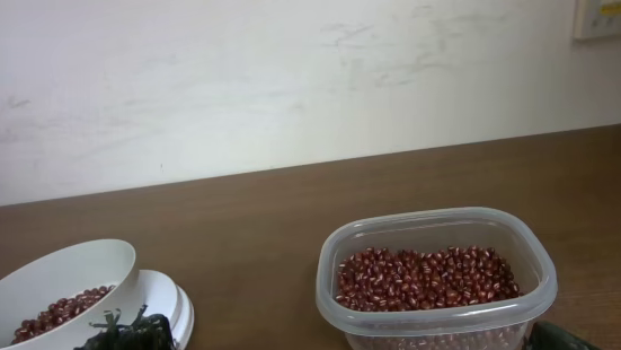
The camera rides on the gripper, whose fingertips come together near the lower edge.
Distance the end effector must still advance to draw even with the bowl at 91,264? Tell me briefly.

Close to 20.5 cm.

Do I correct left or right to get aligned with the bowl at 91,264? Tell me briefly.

Left, no doubt.

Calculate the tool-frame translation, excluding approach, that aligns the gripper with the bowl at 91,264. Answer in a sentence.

It's 24.1 cm left and 11.9 cm down in the gripper's frame.

